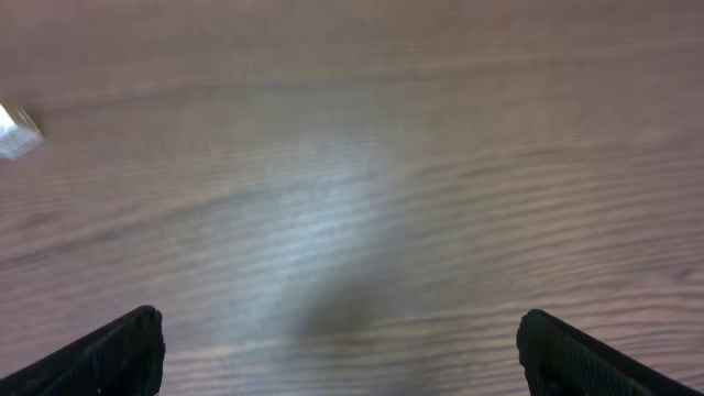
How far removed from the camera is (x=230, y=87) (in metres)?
0.303

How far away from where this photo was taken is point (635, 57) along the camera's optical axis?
1.070 ft

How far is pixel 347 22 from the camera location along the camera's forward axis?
0.320 metres

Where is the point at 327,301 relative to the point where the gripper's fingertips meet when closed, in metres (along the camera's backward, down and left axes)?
(-0.177, 0.045, 0.016)

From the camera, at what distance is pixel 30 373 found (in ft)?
0.200

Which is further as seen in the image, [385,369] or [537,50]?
[537,50]

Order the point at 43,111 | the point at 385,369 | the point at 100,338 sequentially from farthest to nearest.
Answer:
the point at 43,111 → the point at 385,369 → the point at 100,338

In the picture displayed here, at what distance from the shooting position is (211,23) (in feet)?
1.032

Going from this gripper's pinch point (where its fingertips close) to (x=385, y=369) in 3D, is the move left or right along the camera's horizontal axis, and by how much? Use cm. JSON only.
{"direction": "right", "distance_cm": 2.7}

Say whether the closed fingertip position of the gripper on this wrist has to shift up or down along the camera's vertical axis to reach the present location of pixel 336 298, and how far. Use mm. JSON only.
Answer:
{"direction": "down", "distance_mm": 43}

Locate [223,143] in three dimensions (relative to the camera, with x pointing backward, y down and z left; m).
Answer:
(-0.293, -0.044, 0.103)

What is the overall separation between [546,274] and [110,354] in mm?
296

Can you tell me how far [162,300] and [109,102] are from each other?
0.170 meters

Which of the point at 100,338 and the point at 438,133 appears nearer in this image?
the point at 100,338

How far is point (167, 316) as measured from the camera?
0.264 m

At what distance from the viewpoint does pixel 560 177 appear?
0.983 feet

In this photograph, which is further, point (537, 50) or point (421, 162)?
point (537, 50)

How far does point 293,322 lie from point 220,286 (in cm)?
6.2

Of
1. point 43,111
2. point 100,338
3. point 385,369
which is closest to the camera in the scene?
point 100,338

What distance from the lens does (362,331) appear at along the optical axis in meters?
0.268

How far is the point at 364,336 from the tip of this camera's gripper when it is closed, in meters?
0.187

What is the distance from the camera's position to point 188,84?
302 millimetres

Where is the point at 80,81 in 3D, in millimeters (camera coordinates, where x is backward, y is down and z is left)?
(-298, -97, 226)

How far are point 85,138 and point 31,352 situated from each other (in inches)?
6.47

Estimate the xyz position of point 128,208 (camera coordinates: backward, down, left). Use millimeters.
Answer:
(-279, 9, 174)

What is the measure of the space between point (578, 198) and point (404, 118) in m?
0.160

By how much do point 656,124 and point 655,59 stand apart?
65 millimetres
